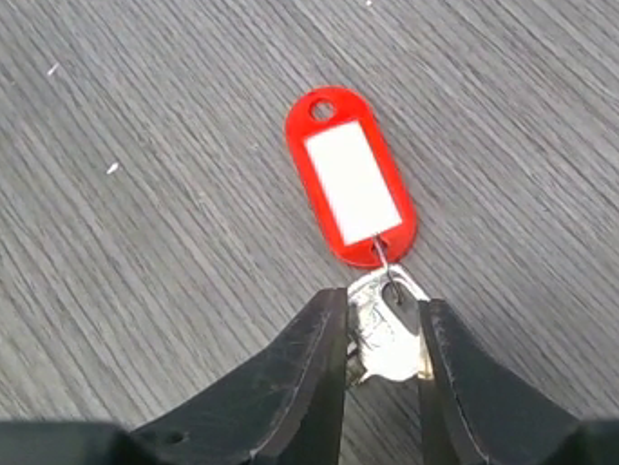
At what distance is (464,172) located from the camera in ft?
0.554

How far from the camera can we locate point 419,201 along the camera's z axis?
0.169 meters

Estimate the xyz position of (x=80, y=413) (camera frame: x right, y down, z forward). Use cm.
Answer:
(-5.1, 4.1, 16.6)

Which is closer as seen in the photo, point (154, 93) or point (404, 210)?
point (404, 210)

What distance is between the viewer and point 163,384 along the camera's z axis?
165mm

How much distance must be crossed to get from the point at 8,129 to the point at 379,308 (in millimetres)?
109

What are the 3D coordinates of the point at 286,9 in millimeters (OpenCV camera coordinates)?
(-6, -59, 190)

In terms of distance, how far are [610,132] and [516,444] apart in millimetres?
115

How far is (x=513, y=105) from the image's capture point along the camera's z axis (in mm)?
172

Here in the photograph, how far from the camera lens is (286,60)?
18.5 cm

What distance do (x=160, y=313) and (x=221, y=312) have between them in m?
0.015

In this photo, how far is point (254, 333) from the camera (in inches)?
6.50

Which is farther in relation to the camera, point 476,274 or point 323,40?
point 323,40

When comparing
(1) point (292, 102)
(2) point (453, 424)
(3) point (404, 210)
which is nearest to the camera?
(2) point (453, 424)

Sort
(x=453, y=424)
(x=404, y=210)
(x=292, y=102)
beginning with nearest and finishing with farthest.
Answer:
(x=453, y=424)
(x=404, y=210)
(x=292, y=102)

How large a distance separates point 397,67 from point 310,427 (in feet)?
0.370

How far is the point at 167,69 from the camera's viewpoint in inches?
7.47

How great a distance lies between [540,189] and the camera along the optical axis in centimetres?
16.5

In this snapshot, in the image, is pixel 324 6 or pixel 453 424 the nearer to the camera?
pixel 453 424

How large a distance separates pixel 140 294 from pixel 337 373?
0.061 m

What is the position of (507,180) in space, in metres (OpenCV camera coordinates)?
(0.048, -0.013, 0.167)

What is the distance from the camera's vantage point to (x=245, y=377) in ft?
0.336
